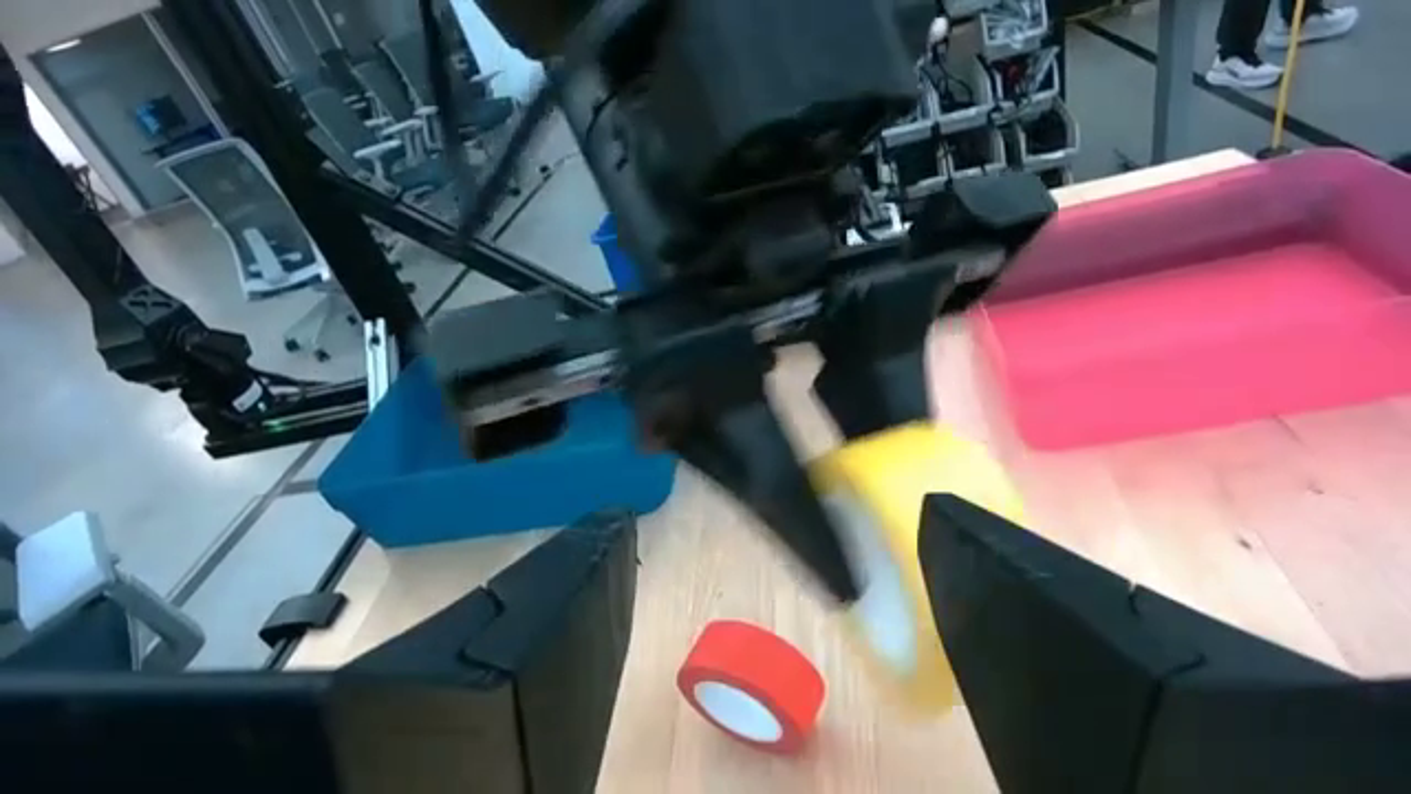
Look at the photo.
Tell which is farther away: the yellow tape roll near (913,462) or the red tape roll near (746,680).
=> red tape roll
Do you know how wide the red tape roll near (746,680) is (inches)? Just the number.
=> 2.3
